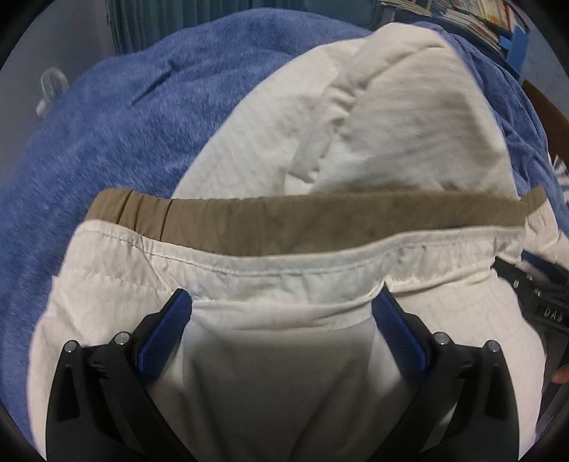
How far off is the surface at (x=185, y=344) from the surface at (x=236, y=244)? 5.9 centimetres
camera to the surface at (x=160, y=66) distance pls 26.1 centimetres
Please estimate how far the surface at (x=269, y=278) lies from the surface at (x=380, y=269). 5.3 centimetres
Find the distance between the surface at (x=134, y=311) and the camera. 9.6 centimetres
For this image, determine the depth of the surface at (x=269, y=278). 9.8 centimetres
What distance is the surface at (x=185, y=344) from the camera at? 9.3 centimetres
